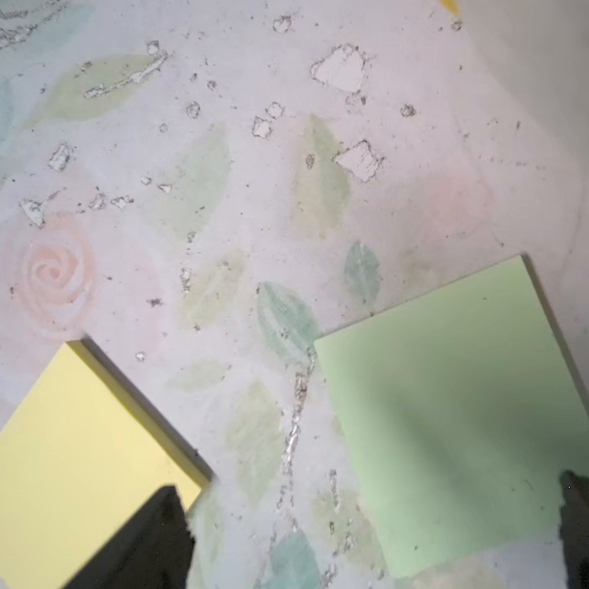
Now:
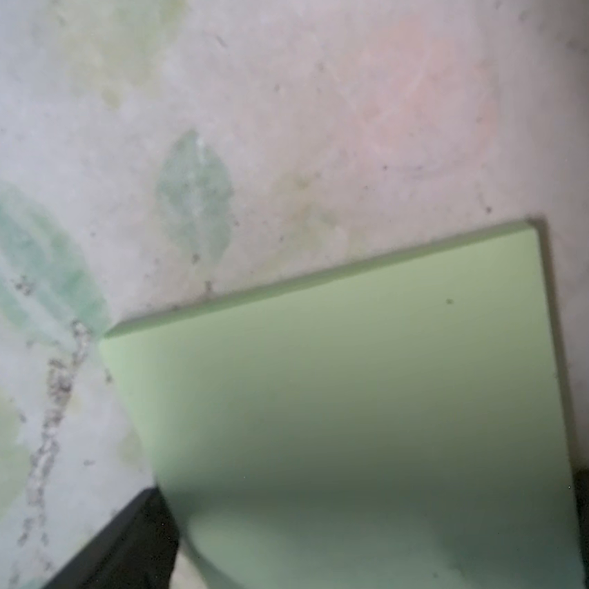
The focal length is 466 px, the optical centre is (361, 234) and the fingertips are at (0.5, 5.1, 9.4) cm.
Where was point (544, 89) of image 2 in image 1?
[511, 184]
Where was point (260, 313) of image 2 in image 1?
[399, 319]
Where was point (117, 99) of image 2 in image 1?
[324, 235]
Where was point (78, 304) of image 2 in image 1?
[309, 338]
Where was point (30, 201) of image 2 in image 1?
[288, 290]
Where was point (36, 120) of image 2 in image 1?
[291, 252]
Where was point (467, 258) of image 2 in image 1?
[493, 272]
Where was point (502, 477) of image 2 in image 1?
[542, 409]
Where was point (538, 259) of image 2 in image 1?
[525, 270]
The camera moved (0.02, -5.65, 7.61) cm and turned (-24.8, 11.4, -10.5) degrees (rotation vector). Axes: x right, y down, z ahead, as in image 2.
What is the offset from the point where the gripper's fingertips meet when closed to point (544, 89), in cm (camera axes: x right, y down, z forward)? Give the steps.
In image 1: (511, 184)
Lens distortion: small
Without the rotation = (511, 184) rotated by (24.8, -11.4, 10.5) degrees = (453, -12)
Disparity in y = -12 - 89 = -101 px
Pixels from centre = -12 - 234 = -246 px
Depth = (focal length · move down - pixels from centre · move ahead) / disparity = (466 · (-5.65) - (-246) · 7.61) / (-101) = (-2632.9 - (-1872.06)) / (-101) = -760.84 / (-101) = 7.5 cm
Right of the camera = (x - centre x) · depth / focal length = (544 - 361) · 7.5 / 466 = 2.9 cm
Down from the camera = (y - centre y) · depth / focal length = (89 - 234) · 7.5 / 466 = -2.3 cm
From the fingertips = (right, down, depth) - fingertips = (2.9, -2.3, 7.5) - (0.5, 5.1, 9.4) = (2.4, -7.4, -1.9) cm
Between the fingers? no
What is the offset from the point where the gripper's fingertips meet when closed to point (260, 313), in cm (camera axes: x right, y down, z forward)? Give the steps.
In image 1: (399, 319)
Lens distortion: small
Without the rotation = (399, 319) rotated by (24.8, -11.4, 10.5) degrees = (307, 111)
Disparity in y = 111 - 313 = -202 px
Pixels from centre = 111 - 234 = -123 px
Depth = (focal length · move down - pixels from centre · move ahead) / disparity = (466 · (-5.65) - (-123) · 7.61) / (-202) = (-2632.9 - (-936.03)) / (-202) = -1696.87 / (-202) = 8.4 cm
Right of the camera = (x - centre x) · depth / focal length = (260 - 361) · 8.4 / 466 = -1.8 cm
Down from the camera = (y - centre y) · depth / focal length = (313 - 234) · 8.4 / 466 = 1.4 cm
From the fingertips = (right, down, depth) - fingertips = (-1.8, 1.4, 8.4) - (0.5, 5.1, 9.4) = (-2.3, -3.7, -1.0) cm
Between the fingers? no
